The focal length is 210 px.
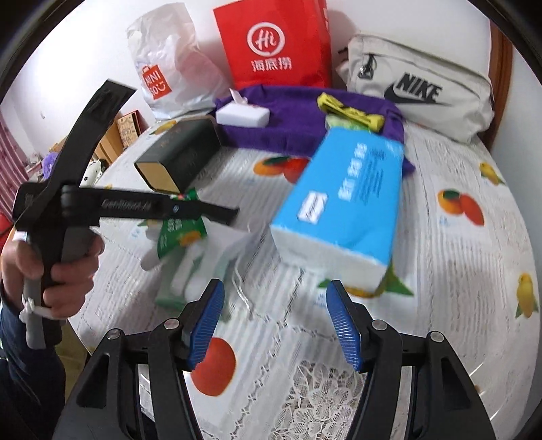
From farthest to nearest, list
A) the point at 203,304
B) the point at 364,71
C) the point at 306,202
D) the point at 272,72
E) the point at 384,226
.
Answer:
1. the point at 272,72
2. the point at 364,71
3. the point at 306,202
4. the point at 384,226
5. the point at 203,304

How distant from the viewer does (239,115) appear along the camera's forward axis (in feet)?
1.02

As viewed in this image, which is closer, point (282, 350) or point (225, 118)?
point (282, 350)

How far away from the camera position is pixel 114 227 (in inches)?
10.38

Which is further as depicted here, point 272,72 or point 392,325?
point 272,72

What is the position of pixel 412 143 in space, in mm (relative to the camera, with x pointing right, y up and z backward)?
(234, 130, -272)

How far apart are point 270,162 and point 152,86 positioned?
0.42 metres

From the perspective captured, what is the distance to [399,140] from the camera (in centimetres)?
24.1

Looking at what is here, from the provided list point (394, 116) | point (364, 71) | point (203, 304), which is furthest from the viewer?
point (364, 71)

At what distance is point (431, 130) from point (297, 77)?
304mm

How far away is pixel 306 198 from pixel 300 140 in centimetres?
14.0

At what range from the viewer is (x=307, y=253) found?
15.2cm

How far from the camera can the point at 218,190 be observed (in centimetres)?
26.6

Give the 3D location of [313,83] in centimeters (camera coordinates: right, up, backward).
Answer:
(8.9, 29.9, -37.8)

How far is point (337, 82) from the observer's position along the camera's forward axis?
426 millimetres

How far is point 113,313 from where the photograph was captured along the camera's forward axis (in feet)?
0.57

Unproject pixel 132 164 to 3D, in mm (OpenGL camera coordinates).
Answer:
(-313, 130, -385)

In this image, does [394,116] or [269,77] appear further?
[269,77]

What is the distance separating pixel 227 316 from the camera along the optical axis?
163mm

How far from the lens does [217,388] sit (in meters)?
0.12

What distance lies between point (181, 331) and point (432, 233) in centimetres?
23.6

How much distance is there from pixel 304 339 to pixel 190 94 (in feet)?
1.77

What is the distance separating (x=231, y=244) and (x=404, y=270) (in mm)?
162
